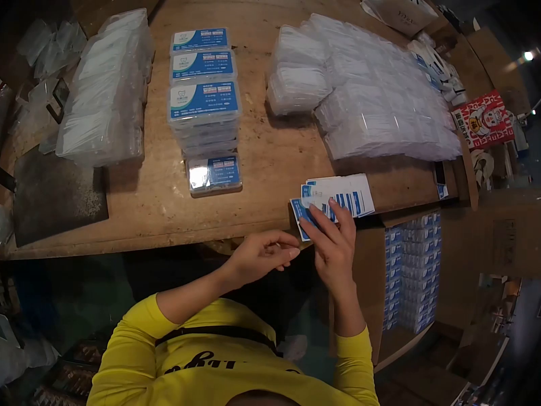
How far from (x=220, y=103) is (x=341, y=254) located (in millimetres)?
240

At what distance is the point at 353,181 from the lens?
0.38m

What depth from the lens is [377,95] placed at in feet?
0.92

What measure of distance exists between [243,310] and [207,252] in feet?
0.69

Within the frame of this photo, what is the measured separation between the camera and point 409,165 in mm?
466

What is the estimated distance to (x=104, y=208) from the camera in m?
0.25

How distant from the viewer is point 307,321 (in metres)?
1.02

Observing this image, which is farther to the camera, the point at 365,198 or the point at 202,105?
the point at 365,198

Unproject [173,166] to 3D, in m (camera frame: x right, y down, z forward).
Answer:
(-0.149, -0.057, 0.293)

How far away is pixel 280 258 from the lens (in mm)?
262

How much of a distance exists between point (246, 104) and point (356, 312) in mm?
401

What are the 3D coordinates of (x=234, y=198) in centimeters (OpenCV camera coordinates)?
(-5.5, -0.7, 31.9)

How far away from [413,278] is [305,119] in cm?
78.6

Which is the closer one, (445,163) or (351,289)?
(351,289)

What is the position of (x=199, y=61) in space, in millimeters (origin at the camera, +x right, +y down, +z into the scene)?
(-81, -167, 192)

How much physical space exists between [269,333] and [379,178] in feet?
1.37

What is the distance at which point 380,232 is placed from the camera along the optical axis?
55.4 centimetres

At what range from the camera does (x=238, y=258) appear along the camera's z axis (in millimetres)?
256

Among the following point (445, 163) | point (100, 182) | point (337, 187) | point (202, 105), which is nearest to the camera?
point (202, 105)

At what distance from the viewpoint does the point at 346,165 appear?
0.39 m

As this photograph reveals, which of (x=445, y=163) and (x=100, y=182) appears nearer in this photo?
(x=100, y=182)

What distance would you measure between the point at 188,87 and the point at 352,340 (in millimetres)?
446

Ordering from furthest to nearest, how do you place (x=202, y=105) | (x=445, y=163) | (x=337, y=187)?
1. (x=445, y=163)
2. (x=337, y=187)
3. (x=202, y=105)
